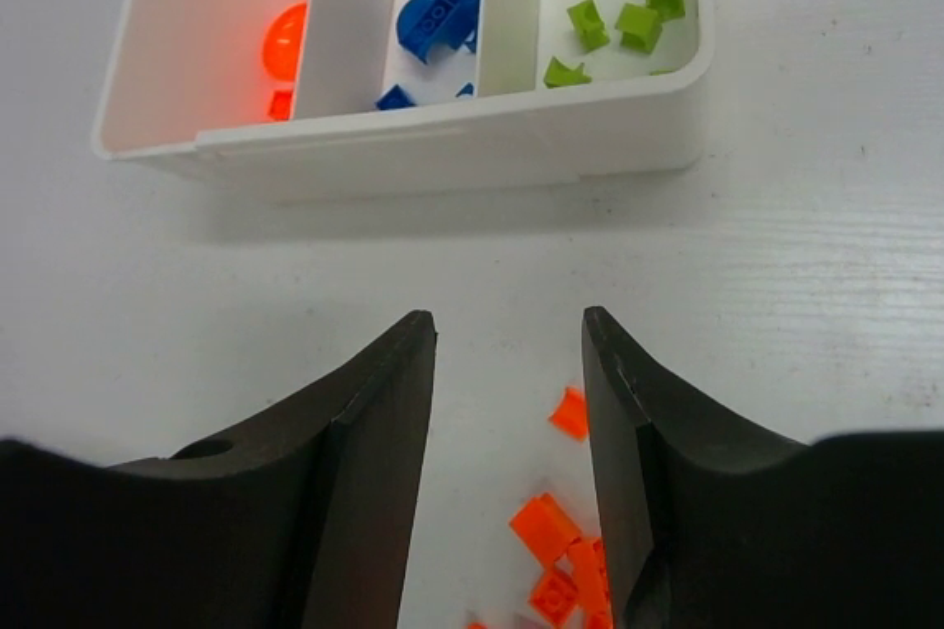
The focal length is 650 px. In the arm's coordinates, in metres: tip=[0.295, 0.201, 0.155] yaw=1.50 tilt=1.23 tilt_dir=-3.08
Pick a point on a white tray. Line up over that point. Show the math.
White tray: pixel (463, 152)
Spot straight below the gripper: (636, 383)
Error right in the picture: about -0.049 m
Error up in the picture: about 0.085 m
Picture right, in the arm's axes = (cos(yaw), sin(yaw)) = (cos(1.50), sin(1.50)) = (0.071, 0.997)
Picture up, in the arm's axes = (-sin(yaw), cos(yaw)) = (-0.997, 0.071)
Move = error right * picture right + error up * picture up = -0.049 * (0.071, 0.997) + 0.085 * (-0.997, 0.071) = (-0.088, -0.043) m
Target = tip + move = (0.295, 0.201) + (-0.088, -0.043) = (0.207, 0.158) m
Distance to move = sqrt((-0.088)^2 + (-0.043)^2) = 0.098 m
Lined up already (within 0.02 m)? 0.098 >= 0.02, so no
